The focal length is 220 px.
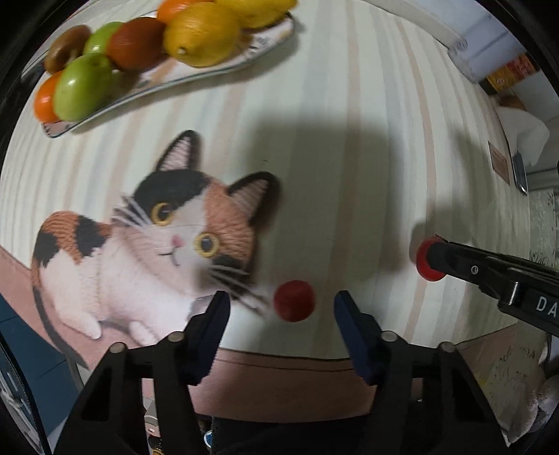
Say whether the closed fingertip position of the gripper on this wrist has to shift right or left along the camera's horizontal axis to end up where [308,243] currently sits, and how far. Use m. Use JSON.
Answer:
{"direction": "right", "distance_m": 0.018}

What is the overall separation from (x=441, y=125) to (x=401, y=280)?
0.17 m

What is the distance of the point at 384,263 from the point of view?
0.15 m

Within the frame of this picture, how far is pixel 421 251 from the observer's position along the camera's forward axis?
12.9cm

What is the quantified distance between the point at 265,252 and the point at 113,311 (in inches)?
5.39

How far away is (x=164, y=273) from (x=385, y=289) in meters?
0.17

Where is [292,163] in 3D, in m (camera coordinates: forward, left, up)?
(0.143, -0.008, 0.051)

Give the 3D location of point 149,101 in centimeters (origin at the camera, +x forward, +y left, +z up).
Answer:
(12.9, 11.2, 11.6)

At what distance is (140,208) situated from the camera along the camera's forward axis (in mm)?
131

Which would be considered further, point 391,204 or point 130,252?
point 391,204

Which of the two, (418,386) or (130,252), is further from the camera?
(418,386)

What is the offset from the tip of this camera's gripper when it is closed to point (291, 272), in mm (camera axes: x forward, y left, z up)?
(13, -7, 12)

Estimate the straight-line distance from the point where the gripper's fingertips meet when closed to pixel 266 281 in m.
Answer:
0.02

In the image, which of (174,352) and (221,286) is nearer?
(174,352)

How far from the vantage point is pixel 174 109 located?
13.3 cm

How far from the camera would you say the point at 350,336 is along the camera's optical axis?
89 mm

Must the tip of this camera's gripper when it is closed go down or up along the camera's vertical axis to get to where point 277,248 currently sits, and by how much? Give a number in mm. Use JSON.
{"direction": "up", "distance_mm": 28}

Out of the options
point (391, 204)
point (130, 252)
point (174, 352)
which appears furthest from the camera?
point (391, 204)

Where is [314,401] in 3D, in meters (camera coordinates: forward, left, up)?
(0.146, -0.029, -0.141)

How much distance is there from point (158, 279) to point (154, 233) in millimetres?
32

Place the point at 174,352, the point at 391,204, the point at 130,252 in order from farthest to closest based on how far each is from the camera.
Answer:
1. the point at 391,204
2. the point at 130,252
3. the point at 174,352

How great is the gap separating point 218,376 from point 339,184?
0.17 m

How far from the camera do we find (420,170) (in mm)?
156

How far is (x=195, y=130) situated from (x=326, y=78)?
12.0cm

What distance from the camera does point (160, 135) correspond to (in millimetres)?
132

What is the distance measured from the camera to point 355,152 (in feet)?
0.49

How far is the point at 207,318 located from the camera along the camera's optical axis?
0.283ft
